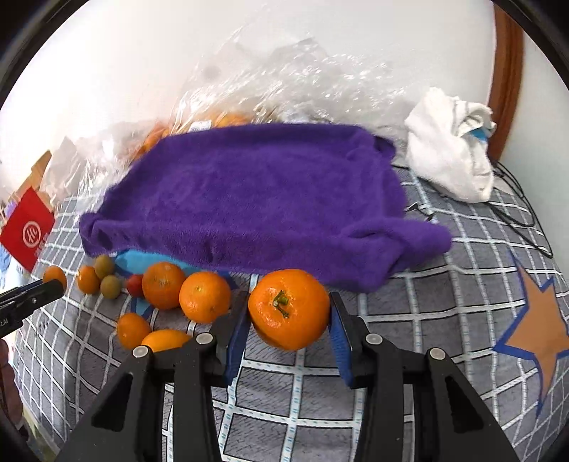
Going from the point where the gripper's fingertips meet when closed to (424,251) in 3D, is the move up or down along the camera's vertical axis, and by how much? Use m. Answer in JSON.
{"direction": "up", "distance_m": 0.030}

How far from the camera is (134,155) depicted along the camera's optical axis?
1.049 ft

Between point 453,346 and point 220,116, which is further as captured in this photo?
point 220,116

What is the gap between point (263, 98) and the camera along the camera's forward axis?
0.334 metres

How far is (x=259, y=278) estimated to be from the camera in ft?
0.575

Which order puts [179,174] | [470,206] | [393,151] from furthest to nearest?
[179,174]
[393,151]
[470,206]

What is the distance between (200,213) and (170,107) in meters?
0.376

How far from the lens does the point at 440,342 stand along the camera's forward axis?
4.79 inches

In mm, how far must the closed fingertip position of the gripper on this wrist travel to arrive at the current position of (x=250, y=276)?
59

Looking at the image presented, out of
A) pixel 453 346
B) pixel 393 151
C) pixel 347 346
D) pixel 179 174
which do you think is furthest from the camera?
pixel 179 174

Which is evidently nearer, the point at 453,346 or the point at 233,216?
the point at 453,346

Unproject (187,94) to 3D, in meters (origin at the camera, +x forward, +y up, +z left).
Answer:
(0.327, 0.294, 0.200)

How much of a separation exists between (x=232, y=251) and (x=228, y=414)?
0.123 metres

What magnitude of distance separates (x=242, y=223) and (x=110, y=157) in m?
0.354

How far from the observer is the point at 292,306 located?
0.313 feet

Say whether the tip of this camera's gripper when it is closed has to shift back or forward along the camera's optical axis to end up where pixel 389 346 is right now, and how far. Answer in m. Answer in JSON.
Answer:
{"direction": "back", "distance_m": 0.060}

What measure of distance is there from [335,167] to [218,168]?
155 millimetres

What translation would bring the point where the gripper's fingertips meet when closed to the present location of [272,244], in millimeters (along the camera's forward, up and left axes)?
(27, 35, 13)

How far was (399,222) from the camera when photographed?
0.472ft

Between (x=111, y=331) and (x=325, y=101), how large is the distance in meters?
0.430

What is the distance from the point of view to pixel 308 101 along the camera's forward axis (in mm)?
303

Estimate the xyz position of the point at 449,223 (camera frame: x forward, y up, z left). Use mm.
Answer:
(190, 20, -174)

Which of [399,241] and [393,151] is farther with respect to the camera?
[393,151]

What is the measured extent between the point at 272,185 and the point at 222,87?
26.9cm

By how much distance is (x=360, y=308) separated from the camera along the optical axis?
0.151 meters

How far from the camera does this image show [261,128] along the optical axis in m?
0.286

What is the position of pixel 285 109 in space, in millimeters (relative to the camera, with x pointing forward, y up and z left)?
(302, 211, 6)
